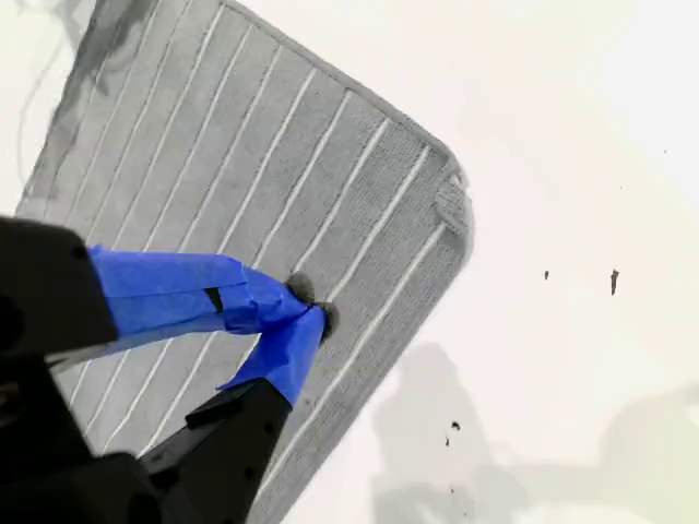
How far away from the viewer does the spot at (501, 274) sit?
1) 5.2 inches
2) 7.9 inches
2)
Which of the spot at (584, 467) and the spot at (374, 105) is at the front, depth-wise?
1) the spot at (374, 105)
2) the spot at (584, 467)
2)
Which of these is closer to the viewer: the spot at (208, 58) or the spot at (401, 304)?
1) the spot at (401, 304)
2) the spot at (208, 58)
1)
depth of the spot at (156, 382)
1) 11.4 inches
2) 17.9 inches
1)
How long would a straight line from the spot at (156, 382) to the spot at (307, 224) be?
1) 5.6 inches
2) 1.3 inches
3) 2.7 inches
1)
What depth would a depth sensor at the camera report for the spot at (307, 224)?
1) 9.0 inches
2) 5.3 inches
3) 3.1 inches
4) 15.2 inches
1)
